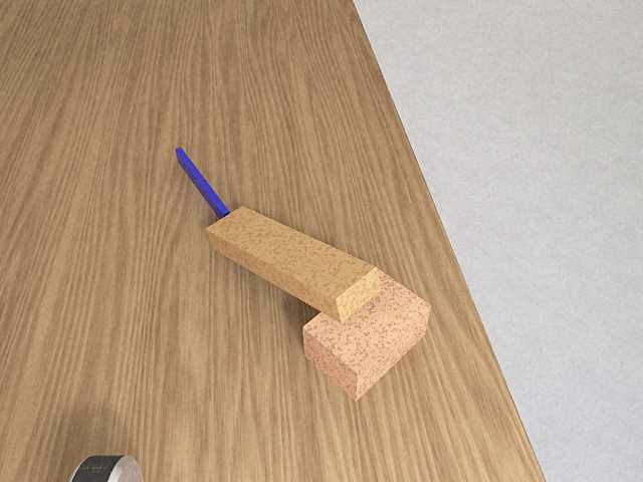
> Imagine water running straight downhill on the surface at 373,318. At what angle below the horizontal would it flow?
About 0 deg.
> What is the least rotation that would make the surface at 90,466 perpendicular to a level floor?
About 56 deg.
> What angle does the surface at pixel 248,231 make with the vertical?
About 75 deg.
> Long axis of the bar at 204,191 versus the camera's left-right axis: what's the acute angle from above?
About 58 deg.
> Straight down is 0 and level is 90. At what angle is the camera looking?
About 44 deg.
